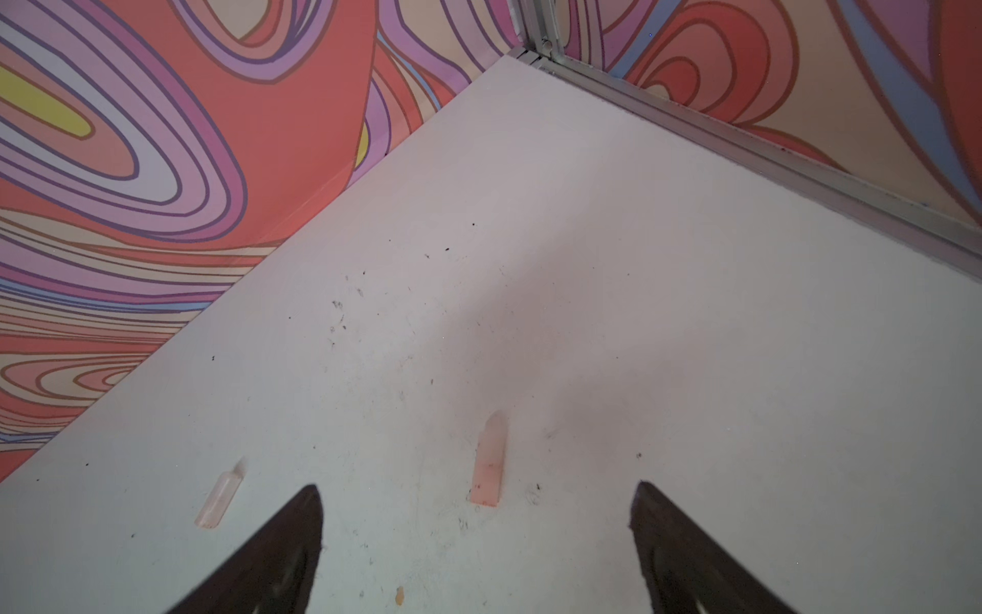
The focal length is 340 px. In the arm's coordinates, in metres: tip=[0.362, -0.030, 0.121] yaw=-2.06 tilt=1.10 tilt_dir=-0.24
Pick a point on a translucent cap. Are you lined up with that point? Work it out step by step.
Translucent cap: at (489, 462)
Spot straight below the gripper: (557, 520)
Gap right in the picture ≈ -0.036 m
Gap up in the picture ≈ 0.029 m
Picture right, in the arm's axes = (cos(yaw), sin(yaw)) = (cos(-2.06), sin(-2.06)) = (-0.470, -0.883)
Picture up, in the arm's axes = (-sin(yaw), cos(yaw)) = (0.883, -0.470)
Move = gap right × picture right + gap up × picture up = -0.036 × (-0.470, -0.883) + 0.029 × (0.883, -0.470) = (0.043, 0.018) m
New position = tip + move = (0.362, -0.030) + (0.043, 0.018) = (0.405, -0.012) m
Distance to move = √(0.043² + 0.018²) = 0.047 m
Lined up (within 0.02 m)? 0.047 ≥ 0.02, so no
